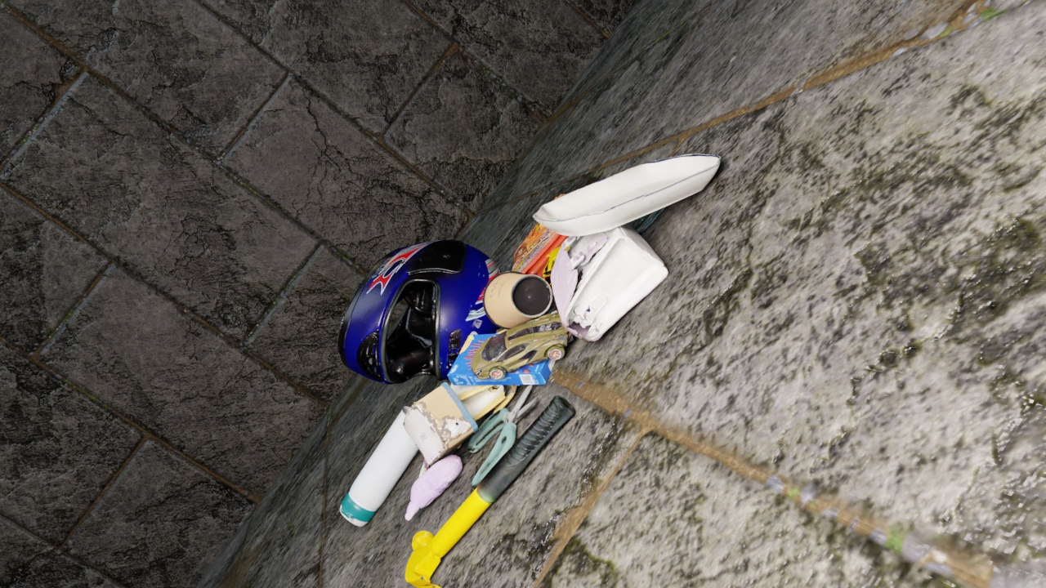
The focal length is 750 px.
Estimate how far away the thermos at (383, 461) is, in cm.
134.5
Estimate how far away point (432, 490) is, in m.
1.073
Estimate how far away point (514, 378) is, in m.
1.074
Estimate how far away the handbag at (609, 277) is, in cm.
100.7
